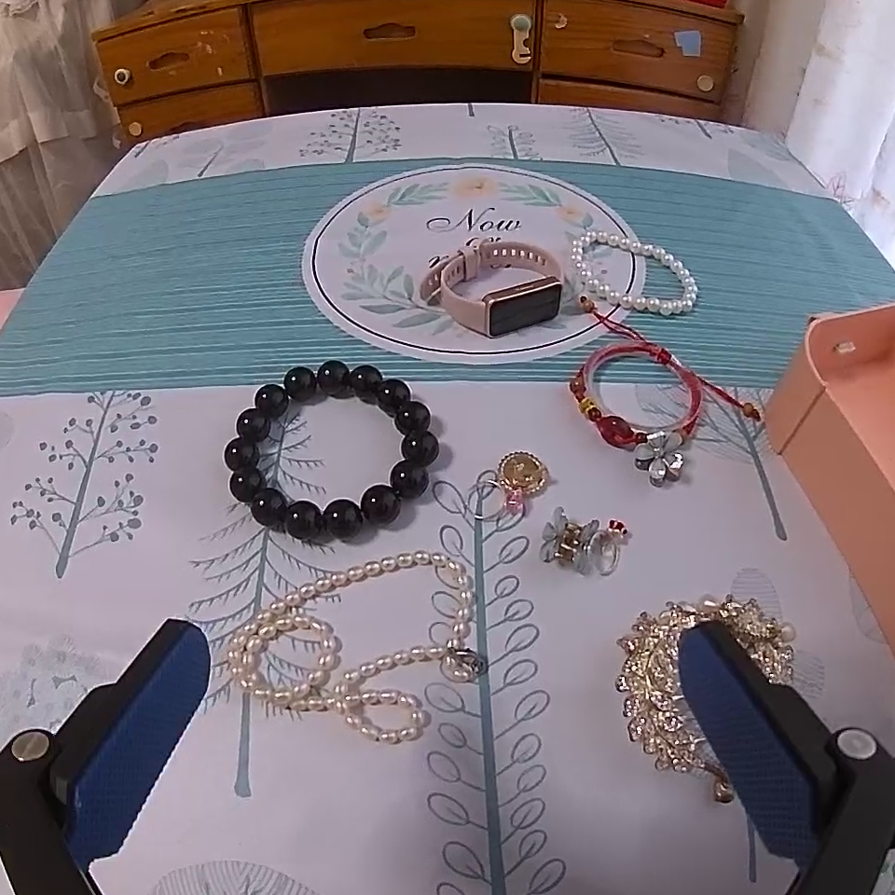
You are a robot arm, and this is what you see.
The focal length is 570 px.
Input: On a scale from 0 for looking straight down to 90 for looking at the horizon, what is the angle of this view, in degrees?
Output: about 35°
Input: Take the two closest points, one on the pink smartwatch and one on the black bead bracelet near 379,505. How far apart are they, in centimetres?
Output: about 5.2 centimetres
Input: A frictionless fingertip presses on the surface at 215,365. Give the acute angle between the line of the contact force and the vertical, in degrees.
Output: about 0°
